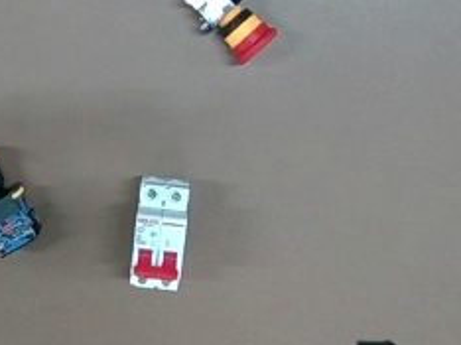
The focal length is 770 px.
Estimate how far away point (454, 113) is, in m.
0.587
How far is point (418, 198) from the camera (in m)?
0.592
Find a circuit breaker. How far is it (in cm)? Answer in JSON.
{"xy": [160, 233], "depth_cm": 52.9}
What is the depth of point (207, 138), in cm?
58.9
